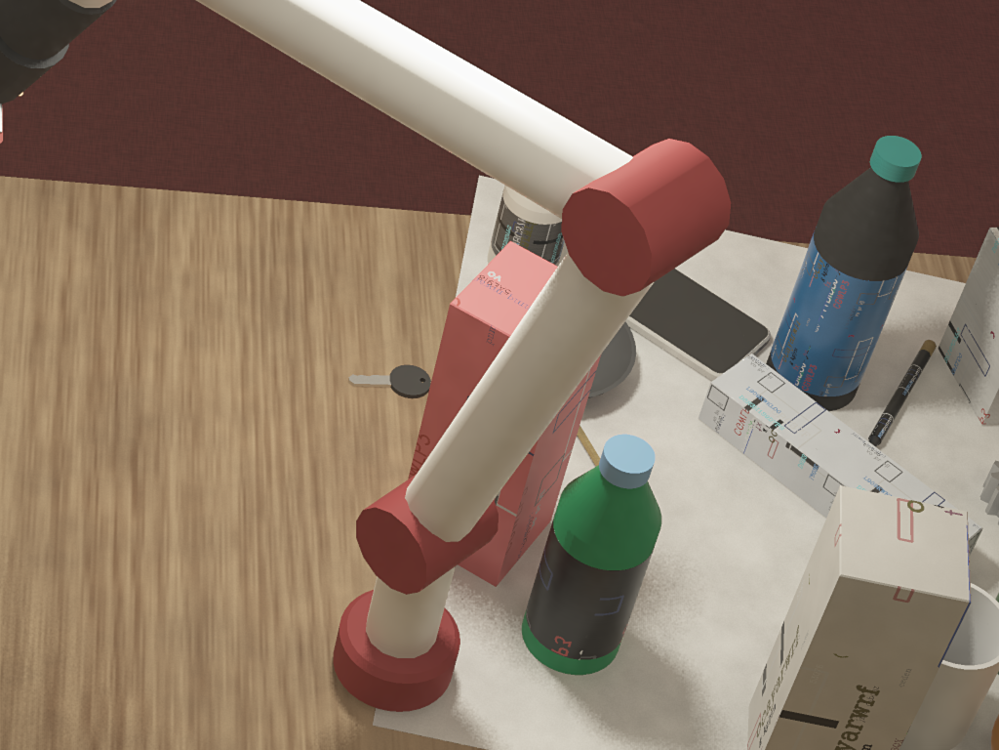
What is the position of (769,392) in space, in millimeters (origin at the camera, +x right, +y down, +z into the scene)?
(179, 11, 1711)

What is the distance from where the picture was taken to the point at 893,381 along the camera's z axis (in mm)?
1795

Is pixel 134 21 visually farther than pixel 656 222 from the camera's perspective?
Yes

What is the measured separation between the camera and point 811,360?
1.730 metres

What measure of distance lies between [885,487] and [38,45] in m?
0.607

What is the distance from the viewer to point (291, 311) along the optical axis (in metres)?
1.734

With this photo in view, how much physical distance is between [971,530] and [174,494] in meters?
0.508

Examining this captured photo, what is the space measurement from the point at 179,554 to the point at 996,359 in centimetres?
57.6

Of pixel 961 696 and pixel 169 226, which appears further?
pixel 169 226

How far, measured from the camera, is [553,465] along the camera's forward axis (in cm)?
157.0

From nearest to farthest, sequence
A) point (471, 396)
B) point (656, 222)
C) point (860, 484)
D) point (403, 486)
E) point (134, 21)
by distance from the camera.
point (656, 222) < point (471, 396) < point (403, 486) < point (860, 484) < point (134, 21)

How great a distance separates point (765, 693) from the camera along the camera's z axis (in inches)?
59.89

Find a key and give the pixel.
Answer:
[398, 381]

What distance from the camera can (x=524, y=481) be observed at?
5.013 ft

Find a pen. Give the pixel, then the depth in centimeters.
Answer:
[901,393], 177.5 centimeters

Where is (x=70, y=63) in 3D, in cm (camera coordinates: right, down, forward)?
(-52.4, -38.0, 315.6)

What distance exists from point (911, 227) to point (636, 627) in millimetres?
318

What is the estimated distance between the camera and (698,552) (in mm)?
1648

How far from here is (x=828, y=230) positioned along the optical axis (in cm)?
166.9
